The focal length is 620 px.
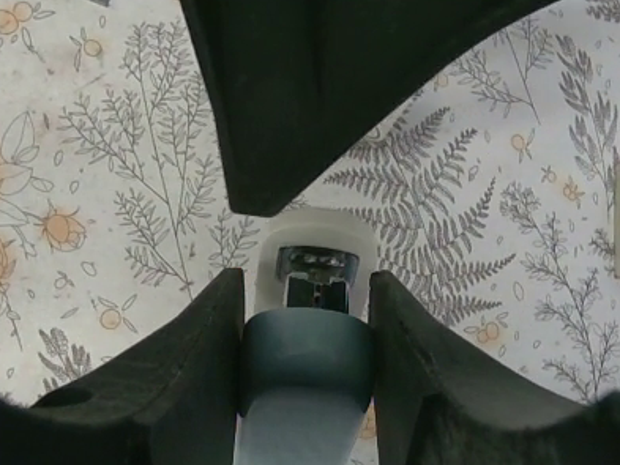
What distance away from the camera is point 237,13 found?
0.123m

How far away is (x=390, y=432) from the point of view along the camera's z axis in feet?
0.365

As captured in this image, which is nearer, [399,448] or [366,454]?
[399,448]

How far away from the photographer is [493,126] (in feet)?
1.128

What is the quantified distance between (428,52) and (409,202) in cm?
21.6

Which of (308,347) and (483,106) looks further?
(483,106)

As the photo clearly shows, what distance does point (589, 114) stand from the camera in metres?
0.358

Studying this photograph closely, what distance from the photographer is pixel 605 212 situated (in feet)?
1.163

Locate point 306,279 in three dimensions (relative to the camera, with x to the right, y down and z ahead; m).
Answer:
(-0.001, 0.011, 0.147)

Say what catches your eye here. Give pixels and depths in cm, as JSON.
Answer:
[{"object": "pale blue stapler", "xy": [297, 456], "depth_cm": 13.9}]

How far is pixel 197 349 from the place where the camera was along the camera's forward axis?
0.095 metres

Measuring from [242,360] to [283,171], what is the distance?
1.71 inches

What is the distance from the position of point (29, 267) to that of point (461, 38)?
0.240 m

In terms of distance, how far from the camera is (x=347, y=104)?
0.128 meters

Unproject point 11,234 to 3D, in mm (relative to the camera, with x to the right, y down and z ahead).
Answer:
(-138, 1, 284)

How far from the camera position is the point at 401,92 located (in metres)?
0.122

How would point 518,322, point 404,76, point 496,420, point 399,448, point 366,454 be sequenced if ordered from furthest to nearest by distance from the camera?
point 518,322 > point 366,454 > point 404,76 > point 399,448 > point 496,420

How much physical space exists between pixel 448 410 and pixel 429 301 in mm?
261
